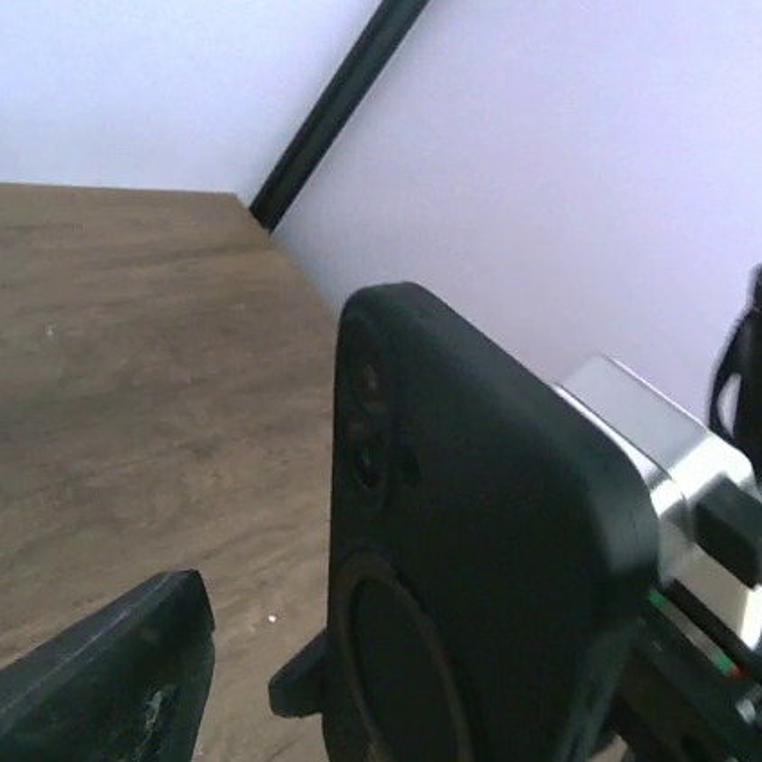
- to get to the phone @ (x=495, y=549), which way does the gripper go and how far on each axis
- 0.0 inches right, 0.0 inches up, 0.5 inches forward
